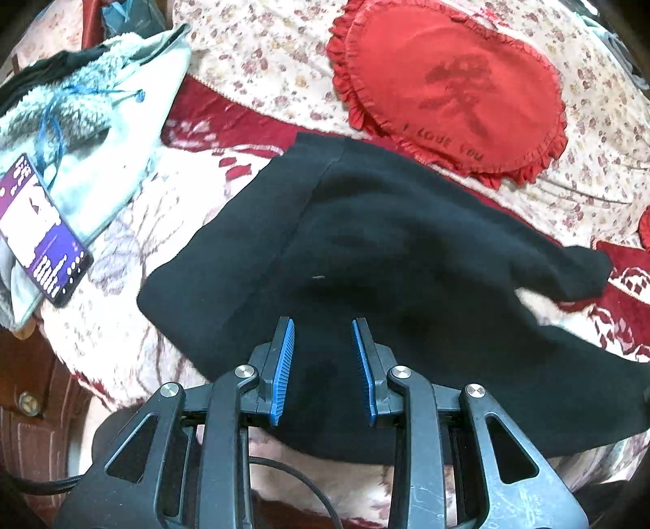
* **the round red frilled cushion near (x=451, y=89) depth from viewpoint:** 0.247 m
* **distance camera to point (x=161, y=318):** 0.146 m
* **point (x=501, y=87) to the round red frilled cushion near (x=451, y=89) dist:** 0.084 m
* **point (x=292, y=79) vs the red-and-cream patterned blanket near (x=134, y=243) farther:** Point (x=292, y=79)
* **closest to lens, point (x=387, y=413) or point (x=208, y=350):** Point (x=387, y=413)
